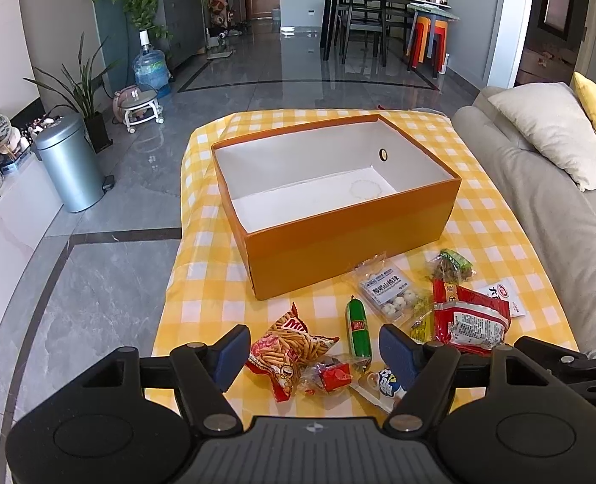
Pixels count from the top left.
The surface at x=347, y=89 or the steel bin, which one's closer?
=> the steel bin
Please determine how far apart the surface at x=265, y=276 and the surface at x=244, y=319 are.
=> 6.3 cm
Give a pixel on an orange box, and its distance along the optical axis in centimetres.
=> x=346, y=235, 36.2 cm
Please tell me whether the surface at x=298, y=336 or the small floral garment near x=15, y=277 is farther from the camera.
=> no small floral garment visible
